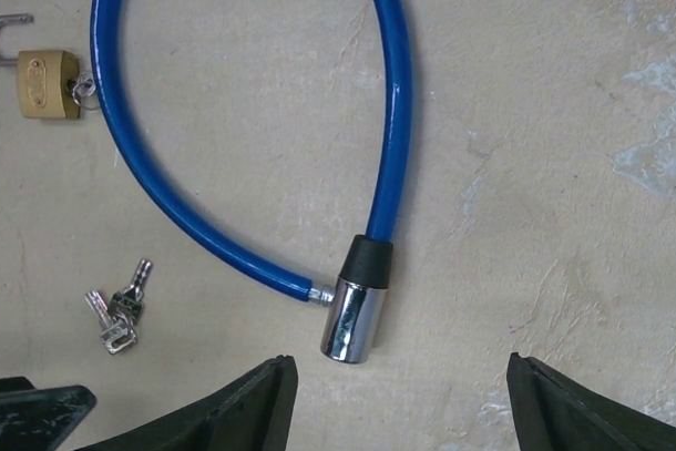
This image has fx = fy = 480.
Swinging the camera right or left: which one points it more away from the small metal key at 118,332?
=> right
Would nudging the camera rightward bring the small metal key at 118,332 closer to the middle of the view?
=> no
